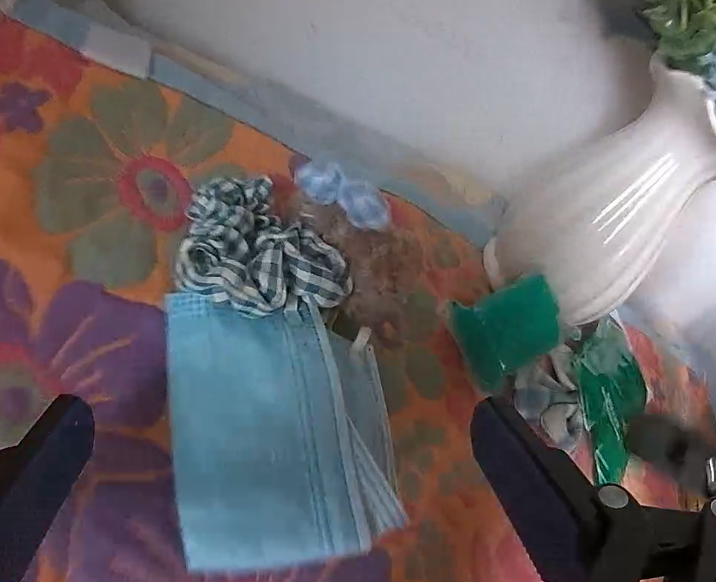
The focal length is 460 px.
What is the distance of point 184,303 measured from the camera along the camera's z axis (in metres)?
0.13

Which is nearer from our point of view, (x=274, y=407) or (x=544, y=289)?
(x=274, y=407)

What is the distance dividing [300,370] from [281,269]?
0.03 m

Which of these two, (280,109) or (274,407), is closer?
(274,407)

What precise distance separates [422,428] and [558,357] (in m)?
0.11

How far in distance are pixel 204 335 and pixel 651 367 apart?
39.5 cm

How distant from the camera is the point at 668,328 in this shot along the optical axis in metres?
0.47

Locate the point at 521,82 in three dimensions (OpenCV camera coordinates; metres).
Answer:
(0.114, -0.135, 0.269)

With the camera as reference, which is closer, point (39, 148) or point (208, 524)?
point (208, 524)

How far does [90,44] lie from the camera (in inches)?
6.40

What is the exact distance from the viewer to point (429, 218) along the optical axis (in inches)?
10.28

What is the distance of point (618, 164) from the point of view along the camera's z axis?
201 millimetres

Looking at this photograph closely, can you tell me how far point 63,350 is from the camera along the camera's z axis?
115 mm

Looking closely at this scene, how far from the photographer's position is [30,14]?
14.2 cm

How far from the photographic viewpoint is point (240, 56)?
255 millimetres

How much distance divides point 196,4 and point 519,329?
0.26m

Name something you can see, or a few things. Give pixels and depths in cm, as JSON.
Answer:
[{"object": "checked scrunchie", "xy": [263, 247], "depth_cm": 13.9}]

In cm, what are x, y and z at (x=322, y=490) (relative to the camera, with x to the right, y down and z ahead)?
(-0.8, 5.3, 11.3)
